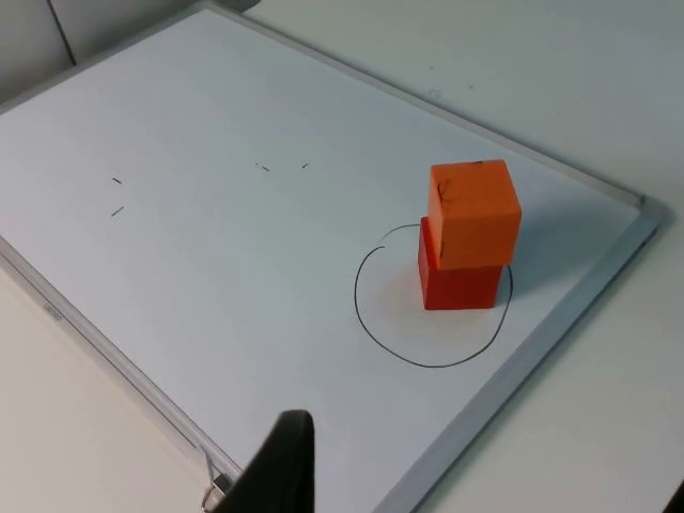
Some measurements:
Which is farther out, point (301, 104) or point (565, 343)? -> point (301, 104)
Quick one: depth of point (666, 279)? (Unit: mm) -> 505 millimetres
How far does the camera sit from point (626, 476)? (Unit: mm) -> 405 millimetres
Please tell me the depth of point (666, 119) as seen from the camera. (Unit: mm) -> 635 millimetres
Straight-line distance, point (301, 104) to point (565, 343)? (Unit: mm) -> 360 millimetres
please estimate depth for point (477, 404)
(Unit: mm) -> 437 millimetres
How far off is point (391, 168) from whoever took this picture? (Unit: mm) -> 598 millimetres
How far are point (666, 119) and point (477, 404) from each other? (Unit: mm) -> 378 millimetres
